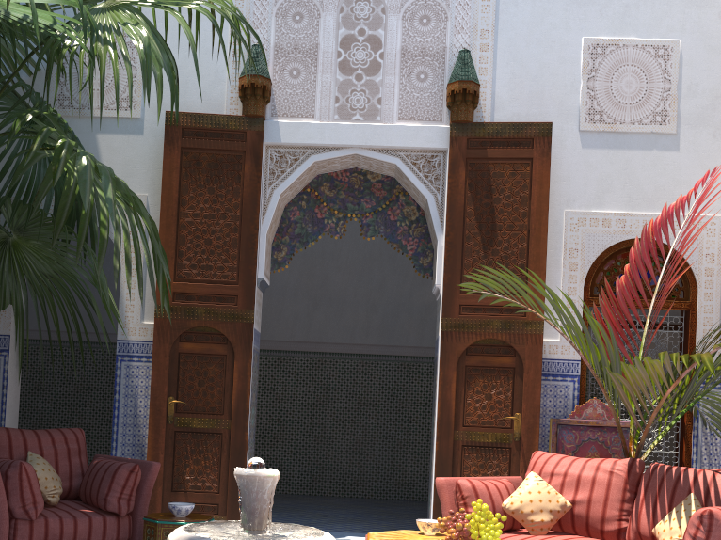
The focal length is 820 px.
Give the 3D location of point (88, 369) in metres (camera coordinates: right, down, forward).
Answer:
(-2.54, 0.92, 7.57)

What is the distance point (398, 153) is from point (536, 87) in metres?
0.89

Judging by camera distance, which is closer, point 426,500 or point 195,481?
point 195,481

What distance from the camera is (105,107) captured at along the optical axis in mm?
5096

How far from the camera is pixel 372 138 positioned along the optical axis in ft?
16.5

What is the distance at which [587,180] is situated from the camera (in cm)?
498

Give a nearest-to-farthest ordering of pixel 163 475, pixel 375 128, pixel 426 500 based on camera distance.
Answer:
pixel 163 475
pixel 375 128
pixel 426 500

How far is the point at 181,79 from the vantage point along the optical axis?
16.8 feet

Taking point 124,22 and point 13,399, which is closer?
point 124,22

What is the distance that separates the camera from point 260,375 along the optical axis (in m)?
7.54

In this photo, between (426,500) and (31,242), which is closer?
(31,242)

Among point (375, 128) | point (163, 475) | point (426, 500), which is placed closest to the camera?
point (163, 475)

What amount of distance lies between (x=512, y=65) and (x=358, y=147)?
1.02 metres

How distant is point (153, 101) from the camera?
16.8 ft

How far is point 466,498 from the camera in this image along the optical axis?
3.42m

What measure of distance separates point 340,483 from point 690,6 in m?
4.58

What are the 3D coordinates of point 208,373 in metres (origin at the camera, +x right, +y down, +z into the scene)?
(-0.88, 0.60, 4.71)

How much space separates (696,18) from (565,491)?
3.07m

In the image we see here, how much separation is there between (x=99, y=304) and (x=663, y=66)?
5.14 meters

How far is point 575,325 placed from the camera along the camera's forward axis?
3.94m

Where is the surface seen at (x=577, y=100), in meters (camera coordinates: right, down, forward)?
(1.26, -0.97, 5.07)

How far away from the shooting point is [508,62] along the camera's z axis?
5.12 metres

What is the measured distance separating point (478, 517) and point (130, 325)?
2662 millimetres
